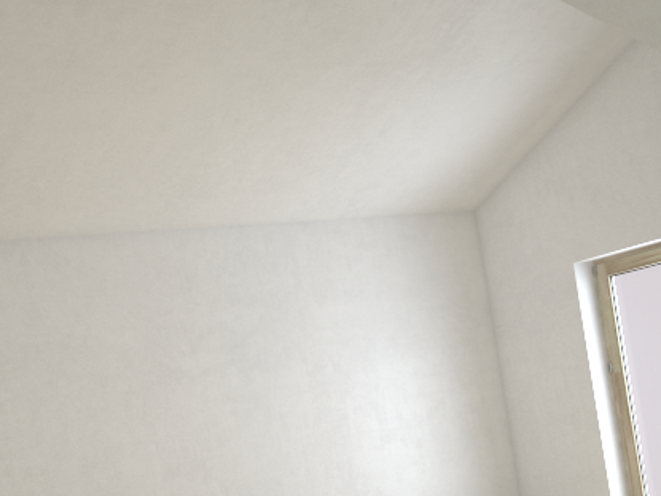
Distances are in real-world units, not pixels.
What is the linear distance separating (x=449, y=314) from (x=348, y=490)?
5.60 ft

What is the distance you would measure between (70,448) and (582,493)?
3931 millimetres

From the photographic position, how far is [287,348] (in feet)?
33.7

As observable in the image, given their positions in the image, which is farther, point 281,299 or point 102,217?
point 281,299

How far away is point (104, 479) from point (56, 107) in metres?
2.56

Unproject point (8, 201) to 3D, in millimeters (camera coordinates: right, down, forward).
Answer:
(-2015, -289, 8871)

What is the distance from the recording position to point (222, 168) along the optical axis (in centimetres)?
949

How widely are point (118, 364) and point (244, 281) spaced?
3.92 feet

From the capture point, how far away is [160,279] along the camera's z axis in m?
9.81

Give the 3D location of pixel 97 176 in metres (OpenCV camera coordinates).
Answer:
(-1.47, -0.45, 9.00)

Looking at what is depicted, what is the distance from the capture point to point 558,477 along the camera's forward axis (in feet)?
35.6

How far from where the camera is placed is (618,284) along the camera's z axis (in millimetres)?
10554

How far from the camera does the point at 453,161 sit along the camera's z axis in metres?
10.6

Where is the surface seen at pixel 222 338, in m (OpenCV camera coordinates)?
(-0.77, 0.64, 9.99)

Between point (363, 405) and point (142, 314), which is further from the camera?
point (363, 405)

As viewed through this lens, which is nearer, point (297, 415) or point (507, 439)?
point (297, 415)

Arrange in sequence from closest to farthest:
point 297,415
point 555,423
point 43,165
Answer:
point 43,165, point 297,415, point 555,423

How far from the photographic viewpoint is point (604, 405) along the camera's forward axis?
10.5 meters

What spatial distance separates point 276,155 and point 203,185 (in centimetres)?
53

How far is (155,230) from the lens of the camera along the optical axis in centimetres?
987

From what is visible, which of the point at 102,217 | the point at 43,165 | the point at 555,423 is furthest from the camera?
the point at 555,423

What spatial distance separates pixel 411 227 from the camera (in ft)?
36.5

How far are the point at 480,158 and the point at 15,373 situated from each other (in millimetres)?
3854
